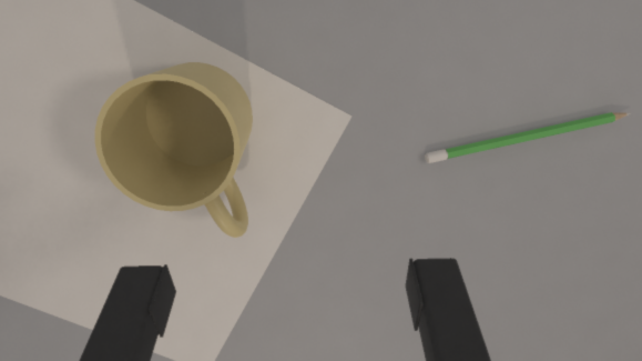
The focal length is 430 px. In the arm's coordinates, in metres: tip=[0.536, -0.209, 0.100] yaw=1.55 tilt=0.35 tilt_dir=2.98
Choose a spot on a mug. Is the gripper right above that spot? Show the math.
Mug: at (179, 141)
Spot straight below the gripper: (291, 136)
Offset right in the picture ≈ -0.076 m
Offset up in the picture ≈ -0.001 m
Picture right, in the arm's axes = (cos(yaw), sin(yaw)) = (cos(1.55), sin(1.55)) = (0.021, 1.000)
Picture up, in the arm's axes = (-sin(yaw), cos(yaw)) = (-1.000, 0.021)
Move = offset right * picture right + offset up * picture up = -0.076 * (0.021, 1.000) + (-0.001) * (-1.000, 0.021) = (-0.001, -0.076) m
Target = tip + move = (0.536, -0.209) + (-0.001, -0.076) = (0.535, -0.285) m
Length of the move = sqrt((-0.001)^2 + (-0.076)^2) = 0.076 m
Lined up (within 0.02 m)? 0.076 >= 0.02, so no
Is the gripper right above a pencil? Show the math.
Pencil: at (522, 137)
Spot straight below the gripper: (291, 136)
Offset right in the picture ≈ 0.163 m
Offset up in the picture ≈ -0.005 m
Picture right, in the arm's axes = (cos(yaw), sin(yaw)) = (cos(1.55), sin(1.55)) = (0.021, 1.000)
Picture up, in the arm's axes = (-sin(yaw), cos(yaw)) = (-1.000, 0.021)
Move = offset right * picture right + offset up * picture up = 0.163 * (0.021, 1.000) + (-0.005) * (-1.000, 0.021) = (0.008, 0.163) m
Target = tip + move = (0.536, -0.209) + (0.008, 0.163) = (0.544, -0.046) m
Length of the move = sqrt(0.008^2 + 0.163^2) = 0.163 m
Lined up (within 0.02 m)? 0.163 >= 0.02, so no
